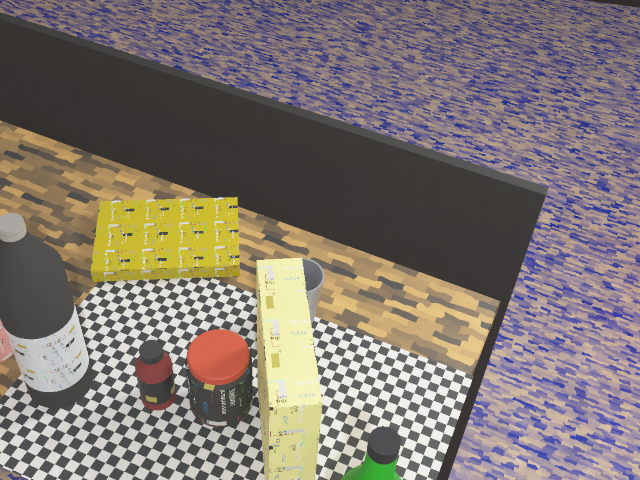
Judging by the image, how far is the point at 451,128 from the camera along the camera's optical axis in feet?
10.12

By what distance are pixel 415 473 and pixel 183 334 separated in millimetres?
388

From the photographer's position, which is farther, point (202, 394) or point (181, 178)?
point (181, 178)

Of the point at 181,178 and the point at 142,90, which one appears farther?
the point at 181,178

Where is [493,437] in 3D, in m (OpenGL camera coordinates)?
(0.466, -0.531, -2.166)

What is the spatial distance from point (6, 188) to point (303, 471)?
785 millimetres

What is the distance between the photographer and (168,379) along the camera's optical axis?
105.8 centimetres

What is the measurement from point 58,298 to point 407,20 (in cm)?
293.8

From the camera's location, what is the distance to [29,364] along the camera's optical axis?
3.331ft

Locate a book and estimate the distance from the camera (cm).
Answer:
(166,239), 127.9 cm

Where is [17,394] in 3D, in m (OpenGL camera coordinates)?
(-0.412, -0.211, -1.099)

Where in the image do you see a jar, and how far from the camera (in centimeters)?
[219,378], 99.8 centimeters

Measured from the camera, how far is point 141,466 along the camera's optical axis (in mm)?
1035

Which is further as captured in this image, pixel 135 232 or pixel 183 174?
pixel 183 174

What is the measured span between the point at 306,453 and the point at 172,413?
0.948 feet

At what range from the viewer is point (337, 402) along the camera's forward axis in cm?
111.5

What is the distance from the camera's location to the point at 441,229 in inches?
54.66

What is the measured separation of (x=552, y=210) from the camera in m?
2.79

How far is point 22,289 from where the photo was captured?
917 millimetres
